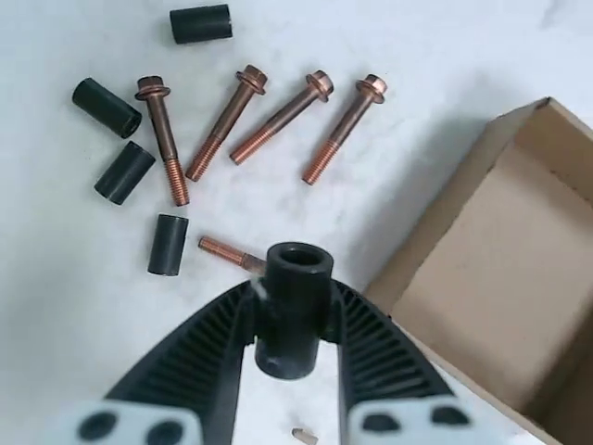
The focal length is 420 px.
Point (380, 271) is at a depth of 268 mm.
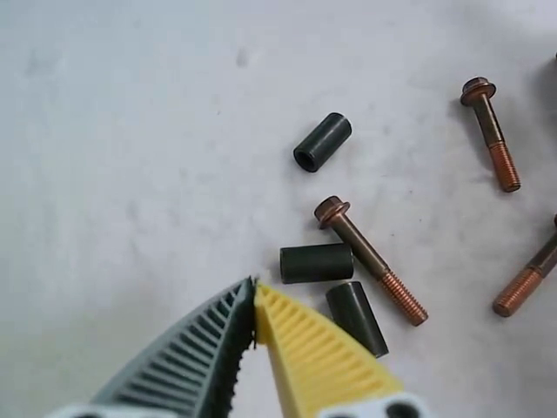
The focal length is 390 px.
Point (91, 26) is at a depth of 277 mm.
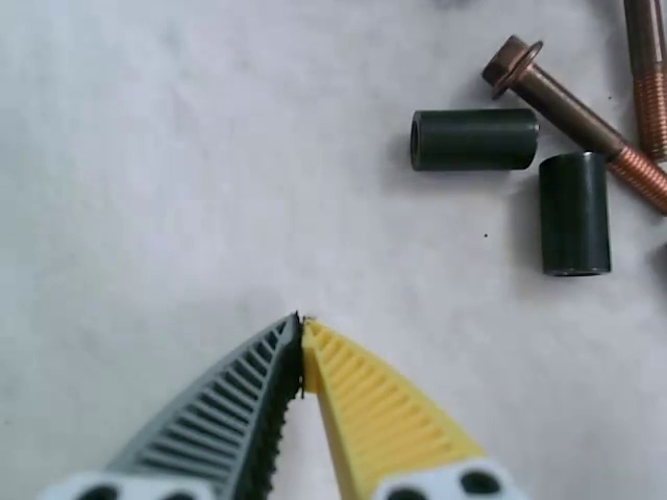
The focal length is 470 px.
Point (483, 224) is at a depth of 158 mm.
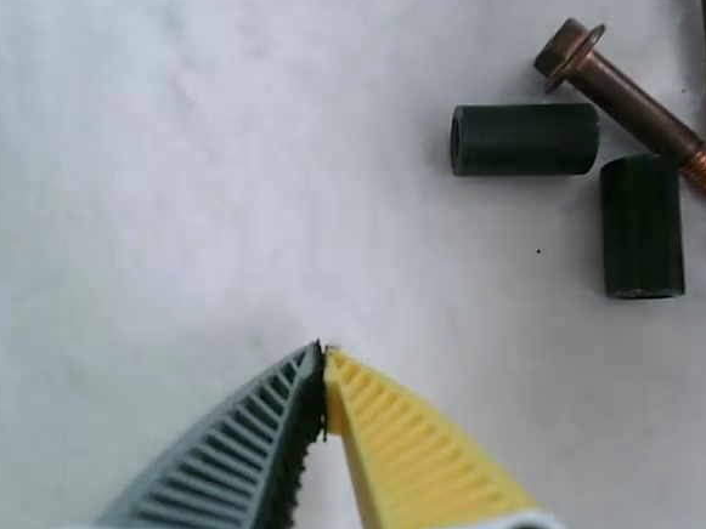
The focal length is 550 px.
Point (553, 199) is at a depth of 158 mm.
